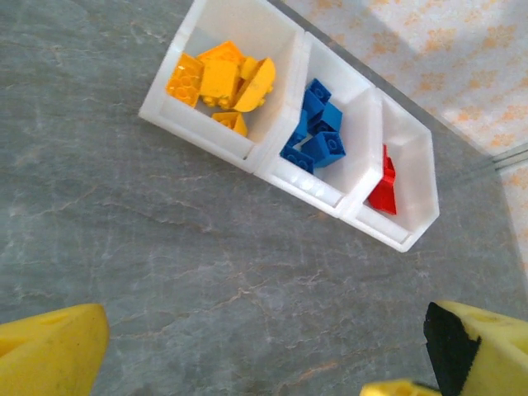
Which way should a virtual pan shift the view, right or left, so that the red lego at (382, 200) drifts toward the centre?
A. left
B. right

B

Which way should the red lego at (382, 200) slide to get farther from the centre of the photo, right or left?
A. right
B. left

A

